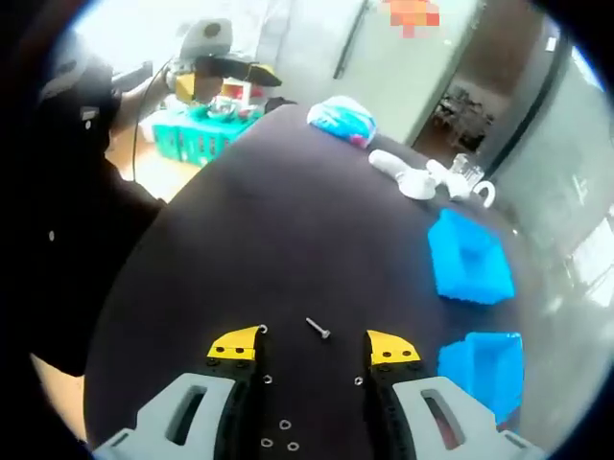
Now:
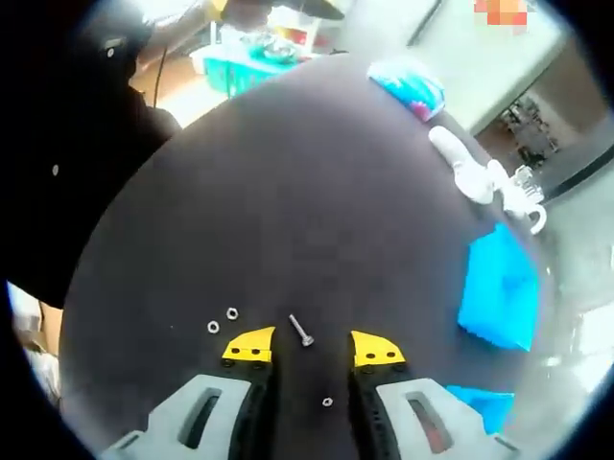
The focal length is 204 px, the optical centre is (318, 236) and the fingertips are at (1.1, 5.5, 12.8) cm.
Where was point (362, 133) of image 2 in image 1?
[316, 174]
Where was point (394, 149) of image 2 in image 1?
[344, 180]
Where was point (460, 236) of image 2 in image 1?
[415, 229]
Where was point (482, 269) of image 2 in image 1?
[441, 247]
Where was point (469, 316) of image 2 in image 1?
[446, 287]
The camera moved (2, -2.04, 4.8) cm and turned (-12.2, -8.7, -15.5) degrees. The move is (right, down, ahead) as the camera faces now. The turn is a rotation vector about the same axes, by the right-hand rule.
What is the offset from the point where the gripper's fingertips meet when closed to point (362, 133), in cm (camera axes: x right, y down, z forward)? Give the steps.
Same point in image 1: (316, 174)
Lens distortion: too large to triangulate
Depth by eye ≈ 21.2 cm
Right of the camera ≈ 5.1 cm
Down from the camera ≈ -12.0 cm
From the fingertips = (right, down, depth) - fingertips = (5.1, -12.0, 21.2) - (1.1, 5.5, 12.8) = (4.0, -17.5, 8.4) cm
Between the fingers? no
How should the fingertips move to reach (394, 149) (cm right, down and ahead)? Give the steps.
Same point in image 1: (344, 180)
Lens distortion: too large to triangulate
Depth by eye ≈ 21.8 cm
Right of the camera ≈ 9.2 cm
Down from the camera ≈ -10.5 cm
From the fingertips = (right, down, depth) - fingertips = (9.2, -10.5, 21.8) - (1.1, 5.5, 12.8) = (8.1, -16.0, 9.0) cm
Between the fingers? no
